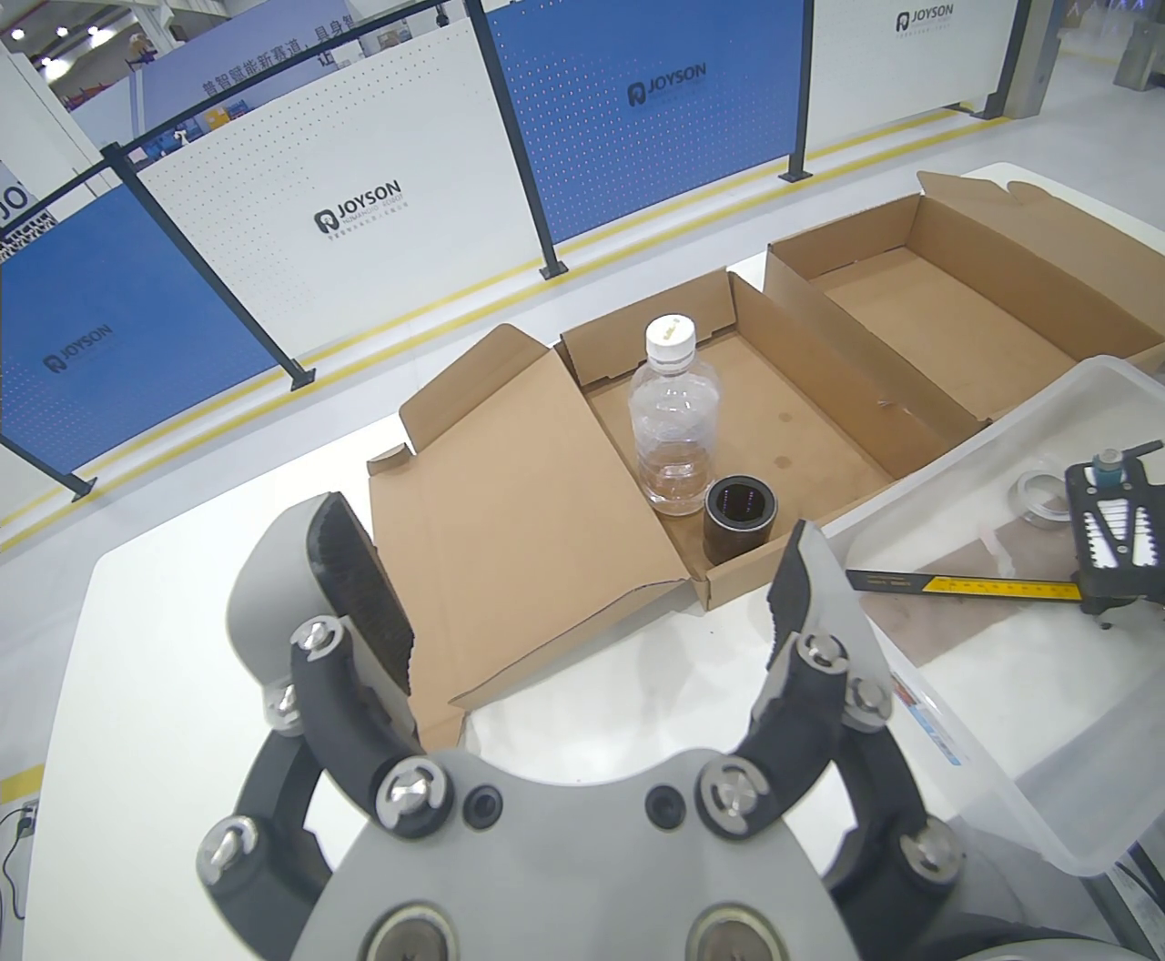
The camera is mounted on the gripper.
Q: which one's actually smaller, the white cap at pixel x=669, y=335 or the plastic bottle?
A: The white cap
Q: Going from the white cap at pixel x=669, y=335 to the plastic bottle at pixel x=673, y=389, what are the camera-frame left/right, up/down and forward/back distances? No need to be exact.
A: 9 mm to the right / 26 mm down / 29 mm forward
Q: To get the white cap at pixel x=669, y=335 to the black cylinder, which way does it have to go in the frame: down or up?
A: Down
